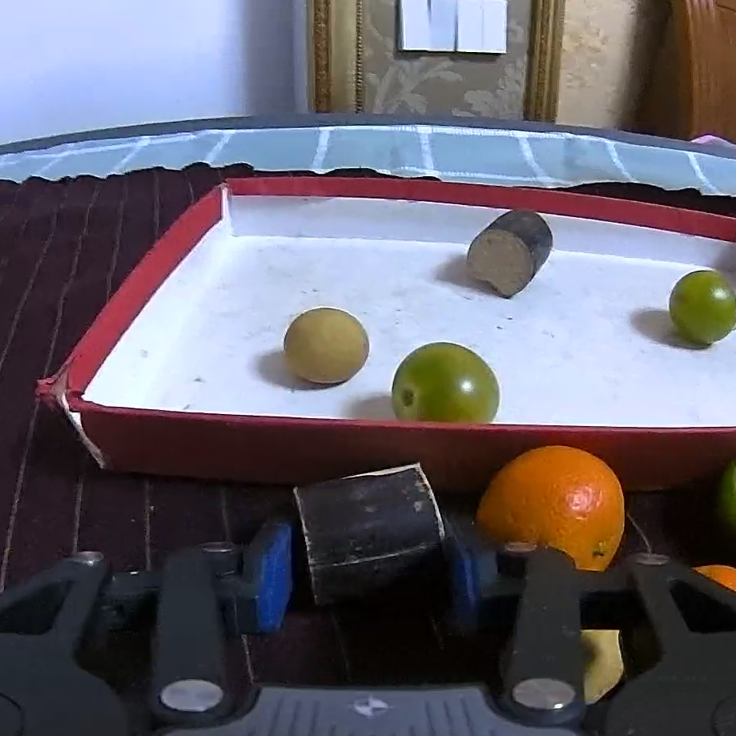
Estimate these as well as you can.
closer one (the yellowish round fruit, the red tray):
the red tray
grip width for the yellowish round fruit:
31 mm
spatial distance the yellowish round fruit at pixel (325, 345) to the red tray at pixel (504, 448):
77 mm
